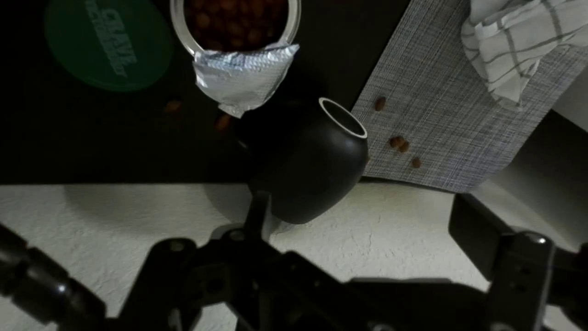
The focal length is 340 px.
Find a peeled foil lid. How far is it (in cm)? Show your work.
Pixel: (240, 77)
Edge pixels: (198, 86), (283, 78)
Size in the image = √((283 − 198)² + (86 − 78)²) = 85 px
Physical size ≈ 6.2 cm
Depth = focal length × physical size ÷ size in the image = 340 × 6.2 ÷ 85 = 24.8 cm
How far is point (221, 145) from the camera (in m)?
0.356
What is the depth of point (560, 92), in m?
0.474
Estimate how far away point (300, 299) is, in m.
0.080
